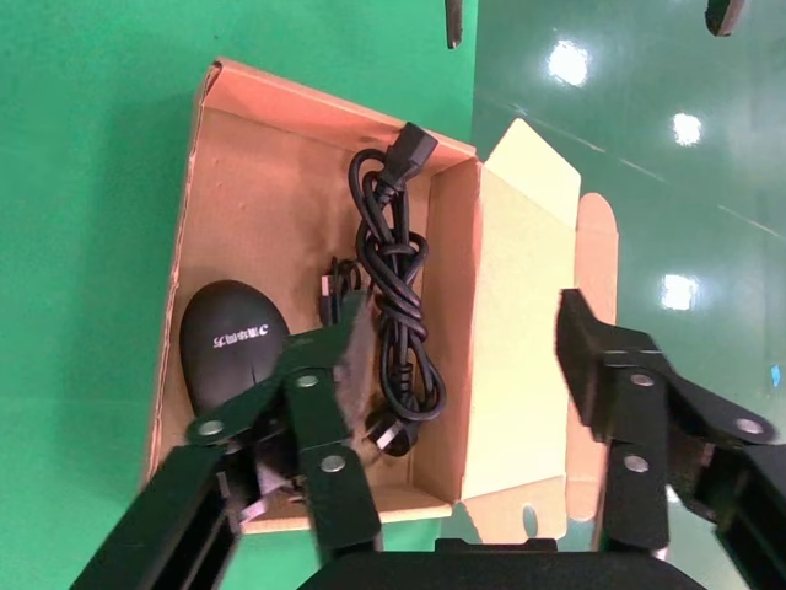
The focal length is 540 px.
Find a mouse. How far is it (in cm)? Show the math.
Location: (232, 346)
Endpoints: (180, 361), (279, 311)
Apparent size = sqrt((279 - 180)**2 + (361 - 311)**2) = 111 px
Physical size ~ 5.7 cm
Depth = focal length * physical size / apparent size = 540 * 5.7 / 111 = 27.7 cm
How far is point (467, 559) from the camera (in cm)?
7.3
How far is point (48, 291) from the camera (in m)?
0.258
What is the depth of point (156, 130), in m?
0.292
